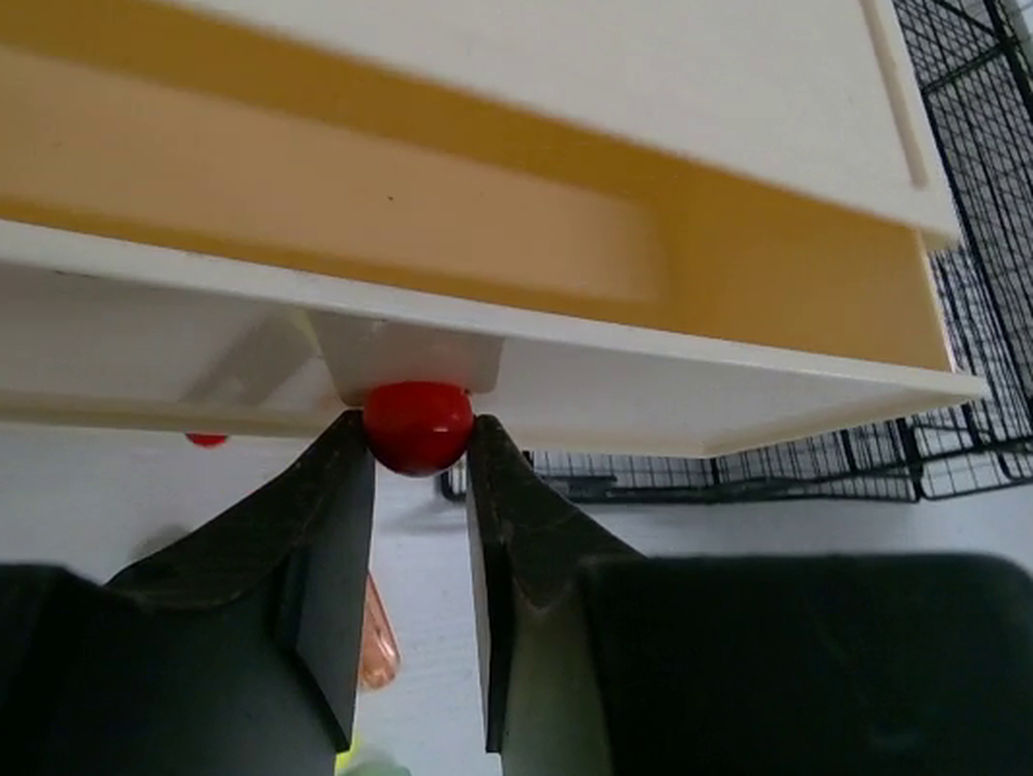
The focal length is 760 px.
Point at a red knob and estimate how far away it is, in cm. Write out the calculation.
Pixel: (416, 422)
Edges: (364, 428), (471, 428)
Size in pixels = 471 - 364 = 107 px
Physical size: about 1.8 cm
Distance from the camera = focal length * physical size / size in pixels = 760 * 1.8 / 107 = 12.8 cm
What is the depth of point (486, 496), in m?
0.101
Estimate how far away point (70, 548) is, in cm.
27.3
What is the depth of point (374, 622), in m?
0.310
